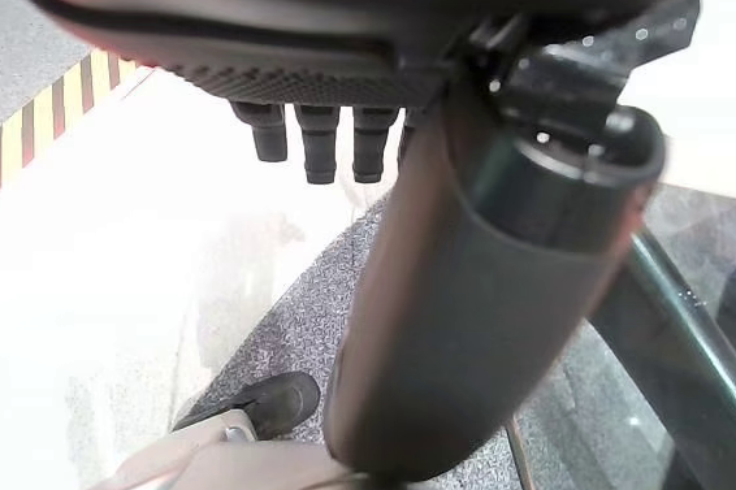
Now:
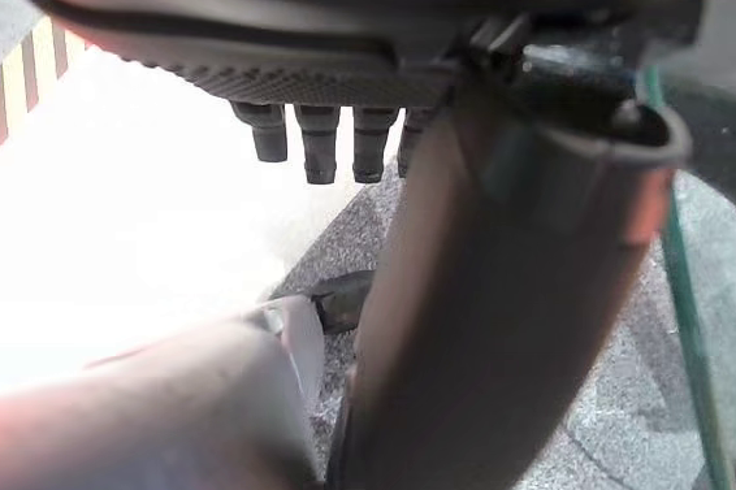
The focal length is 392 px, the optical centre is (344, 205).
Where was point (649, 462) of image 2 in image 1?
out of view
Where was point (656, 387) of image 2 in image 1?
[565, 468]
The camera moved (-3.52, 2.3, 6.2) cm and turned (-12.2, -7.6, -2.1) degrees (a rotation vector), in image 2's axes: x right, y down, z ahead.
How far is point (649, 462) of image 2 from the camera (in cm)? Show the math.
Same point in image 1: out of view, so can't triangulate
Estimated depth ~ 51.6 cm
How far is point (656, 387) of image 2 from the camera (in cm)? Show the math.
Same point in image 1: (565, 468)
Lens distortion: small
With the camera's turn undone = (565, 468) rotated by (12.2, 7.6, 2.1) degrees = (600, 384)
Shift in x = 600 - 656 = -56 px
Pixels from centre = 600 - 344 = 256 px
Depth = (focal length * move right - pixels from centre * move ahead) / shift = (392 * (-3.52) - 256 * 6.2) / (-56) = (-1379.84 - 1587.2) / (-56) = -2967.04 / (-56) = 53.0 cm
